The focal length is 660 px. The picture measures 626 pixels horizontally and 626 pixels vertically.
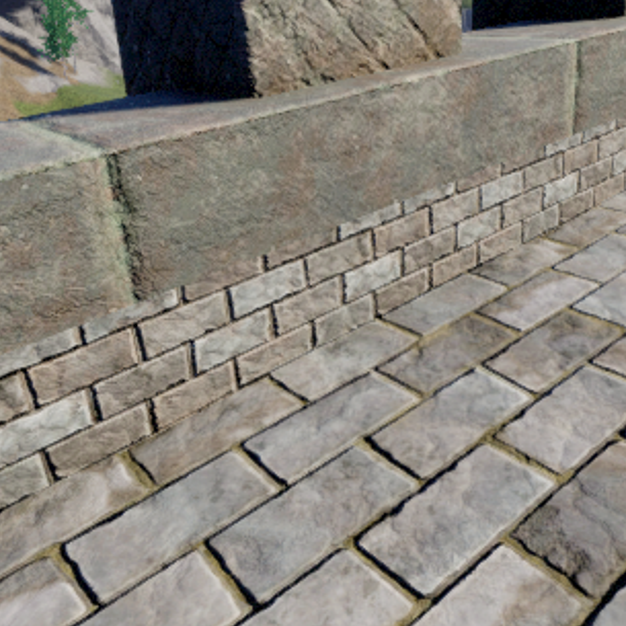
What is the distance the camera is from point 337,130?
2.53 metres

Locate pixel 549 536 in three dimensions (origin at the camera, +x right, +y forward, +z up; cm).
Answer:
(66, 198, -60)

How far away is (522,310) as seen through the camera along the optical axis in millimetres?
3040

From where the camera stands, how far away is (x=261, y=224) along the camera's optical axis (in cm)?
245

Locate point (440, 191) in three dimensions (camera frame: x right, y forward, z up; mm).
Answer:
(601, 3070, 592)

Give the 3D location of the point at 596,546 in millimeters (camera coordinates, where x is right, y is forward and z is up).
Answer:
(770, 1939, -614)

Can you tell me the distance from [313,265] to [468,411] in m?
0.82

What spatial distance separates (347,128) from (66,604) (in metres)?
1.84

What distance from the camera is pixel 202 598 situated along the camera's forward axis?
186 cm

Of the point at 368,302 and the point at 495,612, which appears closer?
the point at 495,612

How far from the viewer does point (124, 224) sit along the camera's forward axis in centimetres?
209

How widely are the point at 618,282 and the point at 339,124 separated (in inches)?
63.6

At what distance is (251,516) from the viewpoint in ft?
6.83

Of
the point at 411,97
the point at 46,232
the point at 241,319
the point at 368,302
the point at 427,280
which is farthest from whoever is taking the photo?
the point at 427,280

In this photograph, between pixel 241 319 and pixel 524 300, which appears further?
pixel 524 300

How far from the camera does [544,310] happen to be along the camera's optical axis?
302cm

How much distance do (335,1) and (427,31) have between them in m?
0.62

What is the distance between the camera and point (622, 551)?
6.31ft

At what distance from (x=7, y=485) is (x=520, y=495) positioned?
1589 mm

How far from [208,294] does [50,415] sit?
0.66m

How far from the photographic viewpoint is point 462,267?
338 cm

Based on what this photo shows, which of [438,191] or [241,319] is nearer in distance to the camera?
[241,319]

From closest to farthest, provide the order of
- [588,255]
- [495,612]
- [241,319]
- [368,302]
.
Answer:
[495,612], [241,319], [368,302], [588,255]
